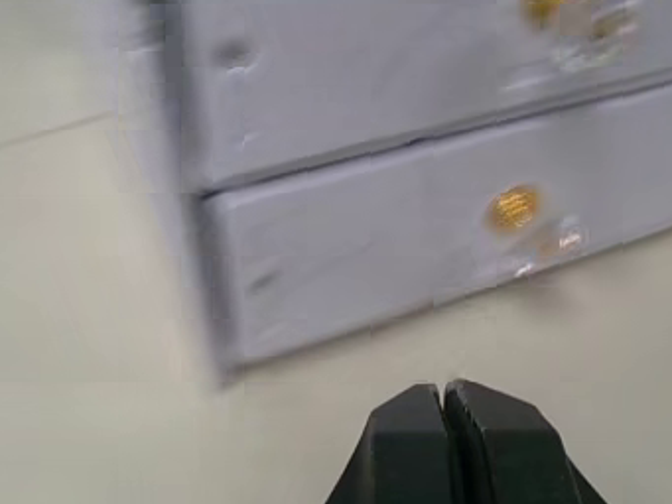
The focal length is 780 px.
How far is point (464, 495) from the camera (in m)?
0.07
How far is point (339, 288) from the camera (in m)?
0.20
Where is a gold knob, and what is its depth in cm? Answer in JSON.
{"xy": [517, 207], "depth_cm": 19.7}
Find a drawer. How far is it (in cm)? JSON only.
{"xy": [355, 24], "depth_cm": 14.3}
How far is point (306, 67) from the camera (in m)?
0.15
